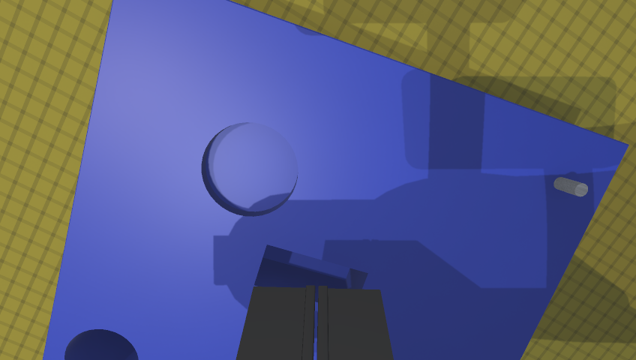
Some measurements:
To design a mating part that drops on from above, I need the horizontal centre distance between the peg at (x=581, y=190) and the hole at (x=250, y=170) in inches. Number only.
5

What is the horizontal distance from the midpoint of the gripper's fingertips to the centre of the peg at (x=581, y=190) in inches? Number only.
4

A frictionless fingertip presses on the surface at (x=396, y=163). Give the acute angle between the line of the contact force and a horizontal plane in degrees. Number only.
90

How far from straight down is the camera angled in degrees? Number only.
13

